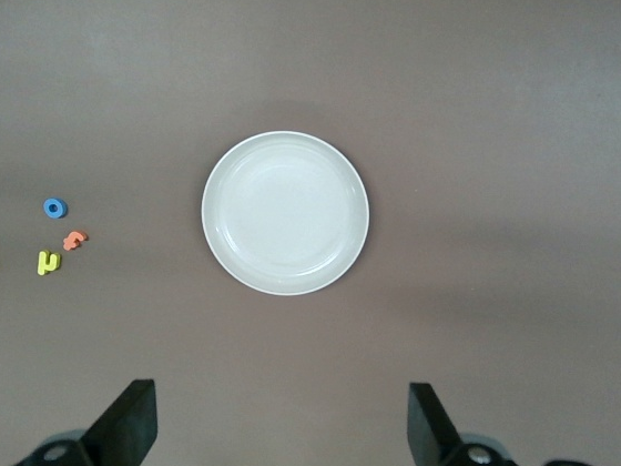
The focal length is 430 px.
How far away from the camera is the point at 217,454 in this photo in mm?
623

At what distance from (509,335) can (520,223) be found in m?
0.15

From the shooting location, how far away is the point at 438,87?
19.17 inches

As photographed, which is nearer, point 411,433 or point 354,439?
point 411,433

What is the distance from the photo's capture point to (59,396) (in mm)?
617

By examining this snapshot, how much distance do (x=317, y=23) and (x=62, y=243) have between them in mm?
421

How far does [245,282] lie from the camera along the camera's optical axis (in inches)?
21.03

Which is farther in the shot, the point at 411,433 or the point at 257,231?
the point at 257,231

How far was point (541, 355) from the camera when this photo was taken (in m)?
0.56

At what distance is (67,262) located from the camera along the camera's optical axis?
1.854 ft

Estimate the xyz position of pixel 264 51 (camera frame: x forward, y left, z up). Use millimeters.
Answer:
(488, 52, 206)

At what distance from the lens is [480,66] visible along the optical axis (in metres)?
0.48

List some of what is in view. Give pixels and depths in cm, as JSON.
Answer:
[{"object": "beige plate", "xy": [285, 212], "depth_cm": 52.7}]

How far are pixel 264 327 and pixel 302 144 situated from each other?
0.24 m

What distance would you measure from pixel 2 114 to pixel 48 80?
0.244 feet

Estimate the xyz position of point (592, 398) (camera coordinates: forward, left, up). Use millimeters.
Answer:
(564, -378, -222)

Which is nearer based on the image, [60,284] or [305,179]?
[305,179]

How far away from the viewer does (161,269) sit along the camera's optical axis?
560mm
